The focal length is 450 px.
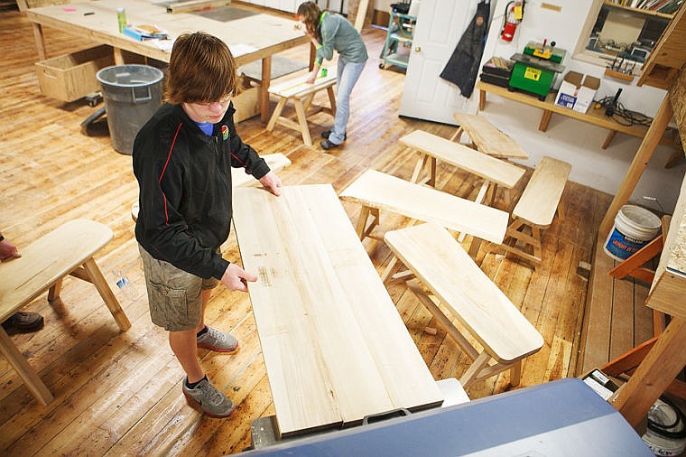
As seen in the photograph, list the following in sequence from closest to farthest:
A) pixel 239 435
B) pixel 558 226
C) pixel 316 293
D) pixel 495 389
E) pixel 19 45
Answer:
1. pixel 316 293
2. pixel 239 435
3. pixel 495 389
4. pixel 558 226
5. pixel 19 45

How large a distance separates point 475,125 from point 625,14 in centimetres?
204

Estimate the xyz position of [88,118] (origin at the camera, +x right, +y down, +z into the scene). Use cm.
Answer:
(-222, -96, 395)

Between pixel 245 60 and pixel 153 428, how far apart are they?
2.95 meters

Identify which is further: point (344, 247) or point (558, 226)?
point (558, 226)

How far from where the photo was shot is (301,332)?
1.38m

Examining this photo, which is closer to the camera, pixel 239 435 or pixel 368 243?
pixel 239 435

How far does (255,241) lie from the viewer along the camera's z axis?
5.68 feet

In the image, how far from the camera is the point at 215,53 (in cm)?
120

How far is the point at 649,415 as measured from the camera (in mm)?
1999

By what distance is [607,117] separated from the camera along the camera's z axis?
376cm

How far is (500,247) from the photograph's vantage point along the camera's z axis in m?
3.33

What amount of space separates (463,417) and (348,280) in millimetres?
818

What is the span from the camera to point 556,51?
393 centimetres

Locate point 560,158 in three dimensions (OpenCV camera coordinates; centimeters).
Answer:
(213, -68, 443)

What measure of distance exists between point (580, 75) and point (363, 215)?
101 inches

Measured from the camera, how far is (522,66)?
3.89 metres

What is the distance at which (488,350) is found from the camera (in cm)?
189

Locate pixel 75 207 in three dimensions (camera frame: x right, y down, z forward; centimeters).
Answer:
(-183, -15, 310)

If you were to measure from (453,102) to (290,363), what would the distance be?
4.32 metres

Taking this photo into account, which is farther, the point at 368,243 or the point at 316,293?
the point at 368,243

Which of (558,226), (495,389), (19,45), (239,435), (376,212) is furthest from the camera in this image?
(19,45)

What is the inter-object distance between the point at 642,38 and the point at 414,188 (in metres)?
3.37
